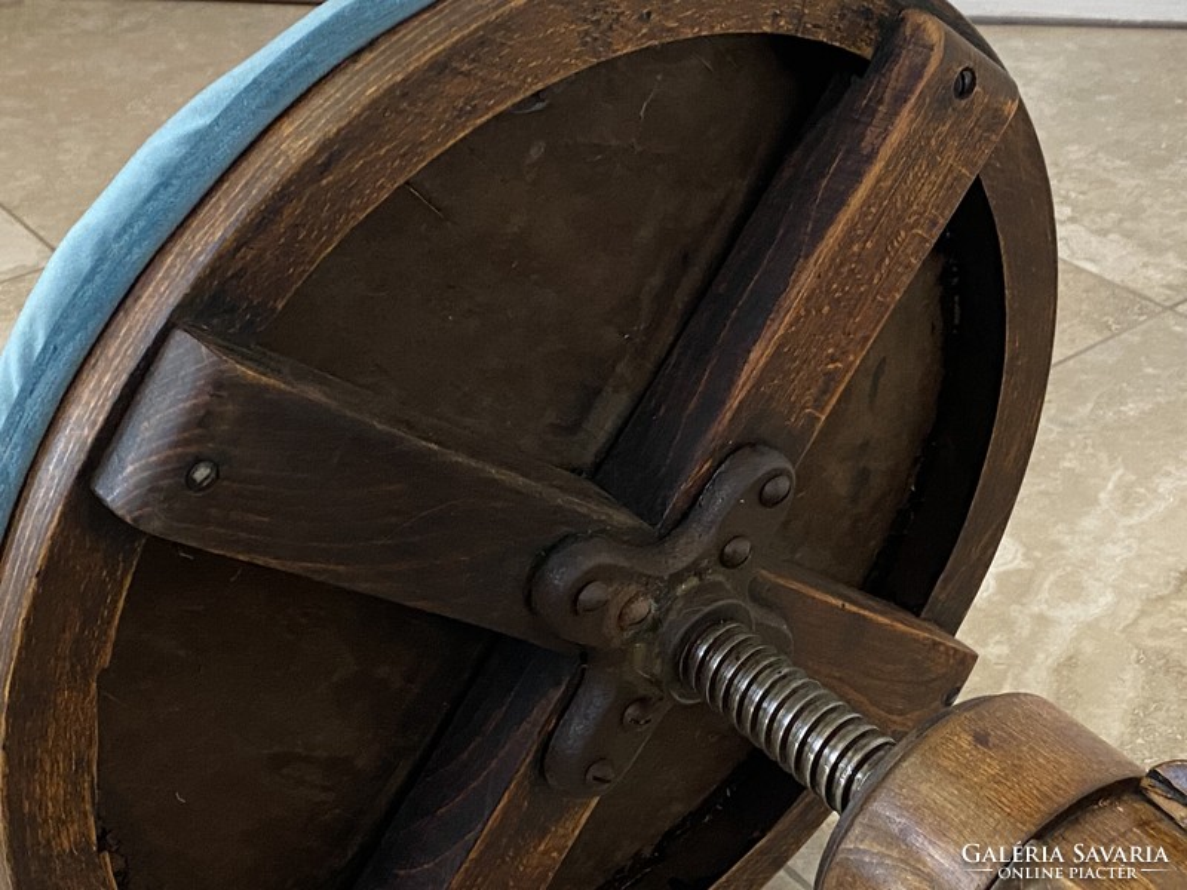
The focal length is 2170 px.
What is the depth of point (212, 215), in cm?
58.8
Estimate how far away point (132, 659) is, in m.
0.637
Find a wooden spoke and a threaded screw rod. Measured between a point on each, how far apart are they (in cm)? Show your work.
Wooden spoke: pixel (336, 487), depth ≈ 61.6 cm
Threaded screw rod: pixel (784, 711), depth ≈ 68.3 cm
Gap across the image ≈ 15.1 cm
Depth gap = 68.3 − 61.6 = 6.7 cm
Total distance = √(gap across the image² + depth gap²) = √(15.1² + 6.7²) = 16.5 cm
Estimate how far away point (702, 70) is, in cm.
67.5
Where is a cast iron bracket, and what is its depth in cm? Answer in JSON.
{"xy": [656, 613], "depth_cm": 69.2}
